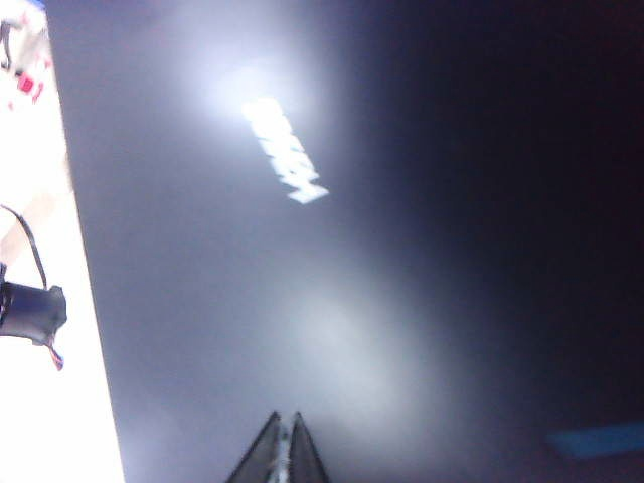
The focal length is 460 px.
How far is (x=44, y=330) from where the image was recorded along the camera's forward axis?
1.542 ft

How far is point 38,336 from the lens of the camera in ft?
1.53

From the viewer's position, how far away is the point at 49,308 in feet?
1.56
